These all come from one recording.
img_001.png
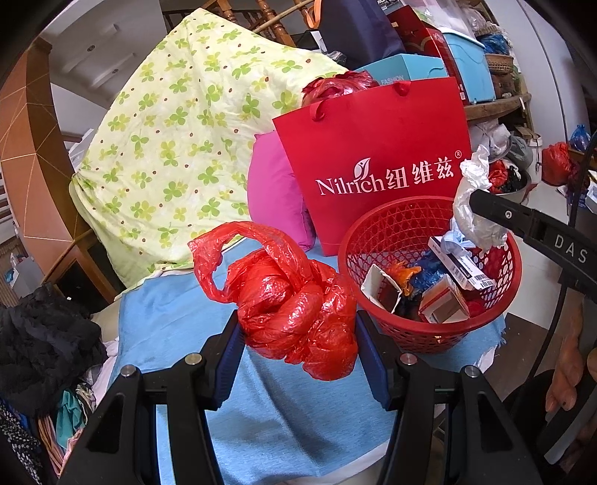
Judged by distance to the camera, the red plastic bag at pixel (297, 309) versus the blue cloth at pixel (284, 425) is closer.
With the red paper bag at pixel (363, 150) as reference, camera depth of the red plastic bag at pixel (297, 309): closer.
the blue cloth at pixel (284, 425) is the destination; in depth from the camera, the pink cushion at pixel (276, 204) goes closer
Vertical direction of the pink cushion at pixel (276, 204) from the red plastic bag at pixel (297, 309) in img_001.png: up
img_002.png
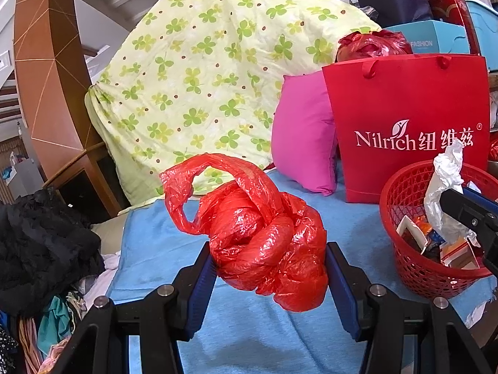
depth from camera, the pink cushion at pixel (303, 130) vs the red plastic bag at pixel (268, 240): farther
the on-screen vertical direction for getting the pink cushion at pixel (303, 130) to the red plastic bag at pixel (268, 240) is down
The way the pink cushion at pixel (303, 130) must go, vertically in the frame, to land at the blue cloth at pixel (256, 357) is down.
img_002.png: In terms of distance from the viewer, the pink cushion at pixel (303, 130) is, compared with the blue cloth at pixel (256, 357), farther.
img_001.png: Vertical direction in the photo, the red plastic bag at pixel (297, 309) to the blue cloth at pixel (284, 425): down.
